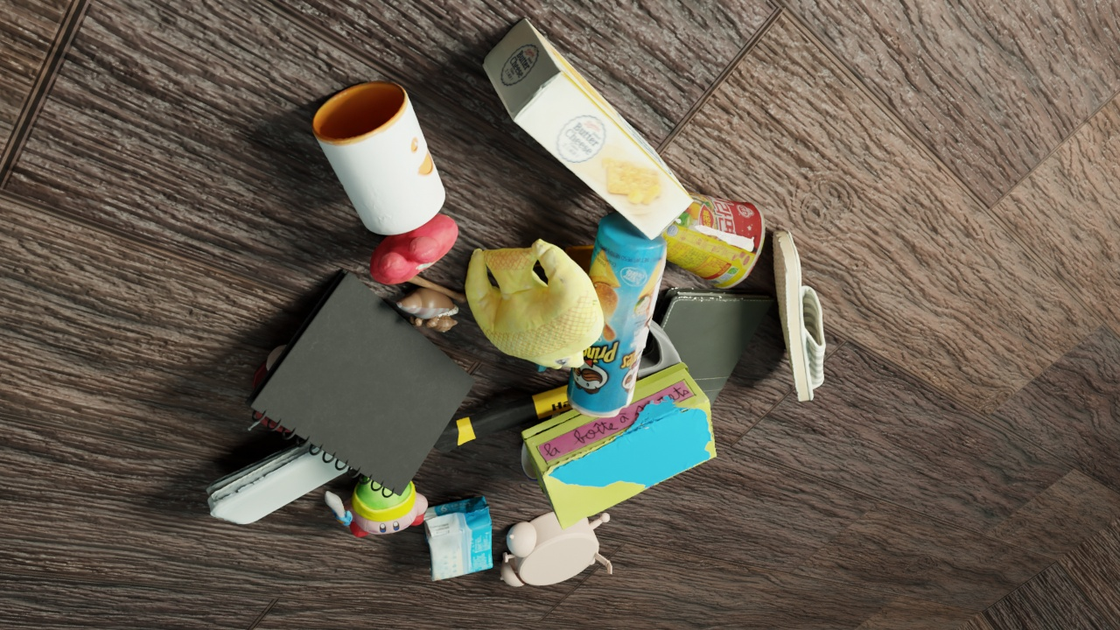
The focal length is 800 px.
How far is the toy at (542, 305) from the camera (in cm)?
82.7
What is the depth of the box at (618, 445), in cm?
97.8
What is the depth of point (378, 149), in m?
0.650
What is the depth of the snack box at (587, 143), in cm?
73.0
